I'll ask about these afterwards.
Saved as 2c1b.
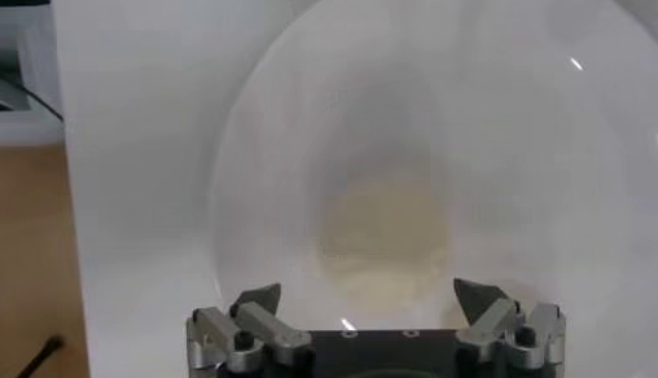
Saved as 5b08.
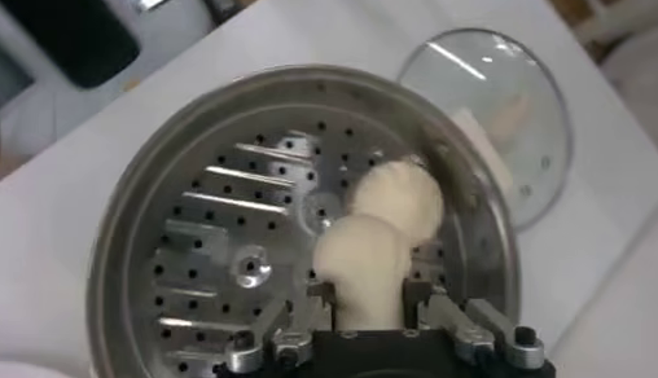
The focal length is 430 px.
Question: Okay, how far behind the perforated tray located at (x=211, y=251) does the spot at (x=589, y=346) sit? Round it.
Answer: approximately 19 cm

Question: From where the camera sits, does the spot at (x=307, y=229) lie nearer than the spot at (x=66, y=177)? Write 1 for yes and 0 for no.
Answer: 1

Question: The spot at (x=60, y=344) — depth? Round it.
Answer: approximately 44 cm

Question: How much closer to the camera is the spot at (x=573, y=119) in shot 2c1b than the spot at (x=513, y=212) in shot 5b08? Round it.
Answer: 31 cm

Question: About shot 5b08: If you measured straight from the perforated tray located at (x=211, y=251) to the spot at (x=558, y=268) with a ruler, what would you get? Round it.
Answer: approximately 48 cm

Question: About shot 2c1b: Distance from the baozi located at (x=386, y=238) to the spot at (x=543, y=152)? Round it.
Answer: approximately 12 cm

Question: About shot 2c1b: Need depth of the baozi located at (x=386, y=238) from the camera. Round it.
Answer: approximately 27 cm

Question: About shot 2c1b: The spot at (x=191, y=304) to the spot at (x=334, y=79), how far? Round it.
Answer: approximately 16 cm

